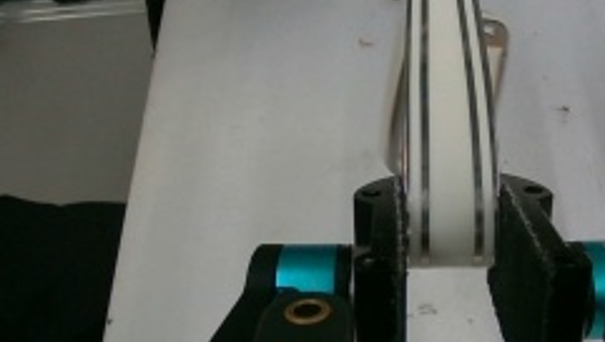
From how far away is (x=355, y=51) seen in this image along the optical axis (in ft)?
1.202

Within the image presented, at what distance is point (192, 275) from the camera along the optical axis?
0.296 meters

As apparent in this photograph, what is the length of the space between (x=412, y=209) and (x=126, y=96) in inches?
42.84

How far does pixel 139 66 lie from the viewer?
1.153 m

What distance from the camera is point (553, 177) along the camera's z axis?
278 millimetres

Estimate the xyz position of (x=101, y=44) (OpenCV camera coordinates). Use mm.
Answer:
(-403, -258, 1217)

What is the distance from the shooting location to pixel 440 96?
96 millimetres

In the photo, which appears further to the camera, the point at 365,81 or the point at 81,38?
the point at 81,38

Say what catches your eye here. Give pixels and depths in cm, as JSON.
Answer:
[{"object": "flat strap", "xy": [443, 91], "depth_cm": 9.6}]

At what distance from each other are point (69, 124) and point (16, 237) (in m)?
0.682

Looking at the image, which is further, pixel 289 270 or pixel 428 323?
pixel 428 323

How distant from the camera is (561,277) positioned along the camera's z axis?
6.5 centimetres

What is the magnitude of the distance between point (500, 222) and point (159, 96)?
32.5cm

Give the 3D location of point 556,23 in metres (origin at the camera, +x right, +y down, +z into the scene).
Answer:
(0.166, -0.097, 0.342)

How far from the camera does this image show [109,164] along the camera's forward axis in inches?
40.17

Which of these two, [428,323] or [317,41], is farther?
[317,41]

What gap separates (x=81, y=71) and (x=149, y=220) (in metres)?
0.948

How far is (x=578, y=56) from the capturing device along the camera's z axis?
32.2cm
